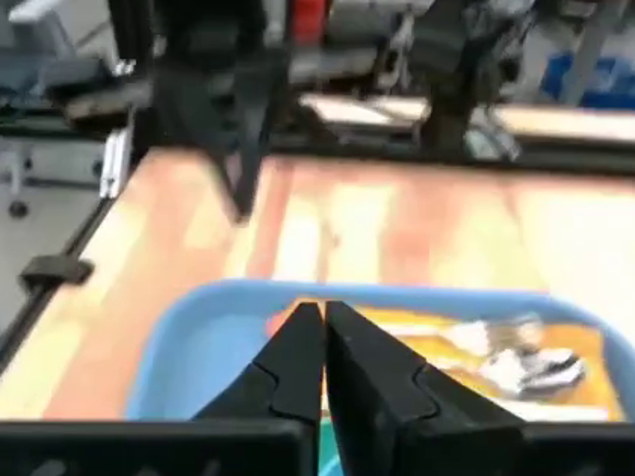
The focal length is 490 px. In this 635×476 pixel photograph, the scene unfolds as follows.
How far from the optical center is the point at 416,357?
0.258 feet

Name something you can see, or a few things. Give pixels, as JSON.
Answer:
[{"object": "office chair", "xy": [12, 53]}]

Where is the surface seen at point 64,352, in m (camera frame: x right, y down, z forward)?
(-0.192, 0.087, 0.353)

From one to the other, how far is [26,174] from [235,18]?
2047 mm

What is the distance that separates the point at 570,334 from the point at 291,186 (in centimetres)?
30.3

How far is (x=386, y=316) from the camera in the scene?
387 mm

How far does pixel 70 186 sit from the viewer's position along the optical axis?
1.875 metres

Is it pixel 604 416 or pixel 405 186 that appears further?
pixel 405 186

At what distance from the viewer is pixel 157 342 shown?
0.340 meters

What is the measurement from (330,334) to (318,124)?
0.502 m

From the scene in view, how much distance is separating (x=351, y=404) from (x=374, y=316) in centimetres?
30.9

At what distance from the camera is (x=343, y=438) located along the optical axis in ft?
0.286

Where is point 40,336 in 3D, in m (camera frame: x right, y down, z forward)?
(-0.217, 0.077, 0.362)

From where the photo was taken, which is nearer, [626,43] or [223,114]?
[223,114]

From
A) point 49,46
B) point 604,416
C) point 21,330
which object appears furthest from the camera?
point 49,46

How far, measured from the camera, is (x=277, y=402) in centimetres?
6.2

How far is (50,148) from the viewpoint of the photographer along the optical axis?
2093 mm

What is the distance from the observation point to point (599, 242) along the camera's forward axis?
0.502 metres
